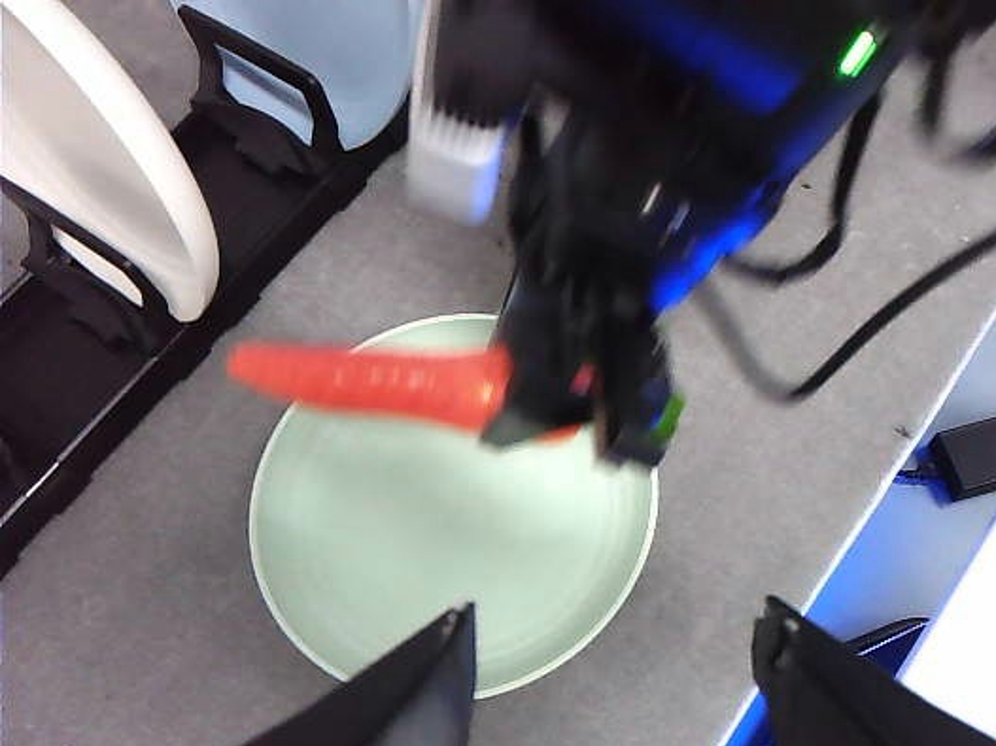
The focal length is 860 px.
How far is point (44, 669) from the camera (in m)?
0.423
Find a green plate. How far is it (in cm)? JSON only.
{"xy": [384, 520], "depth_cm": 43.6}
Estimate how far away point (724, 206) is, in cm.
23.0
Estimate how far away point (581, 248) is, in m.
0.247
